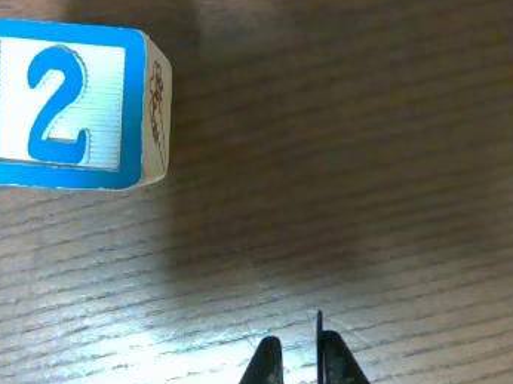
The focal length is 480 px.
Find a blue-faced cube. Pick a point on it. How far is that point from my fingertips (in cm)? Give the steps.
Where the fingertips would meet: at (289, 379), depth ≈ 9.5 cm
Blue-faced cube: at (76, 79), depth ≈ 8.7 cm
Forward = object depth - fingertip depth = 8.7 - 9.5 = -0.8 cm
Right of the fingertips ≈ -3.9 cm
Down from the fingertips ≈ -5.7 cm
Straight-line distance = √(forward² + right² + down²) = √((-0.8)² + (-3.9)² + (-5.7)²) = 7.0 cm
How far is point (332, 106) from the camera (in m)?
0.121
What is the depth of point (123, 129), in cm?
8.8
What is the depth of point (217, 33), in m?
0.117
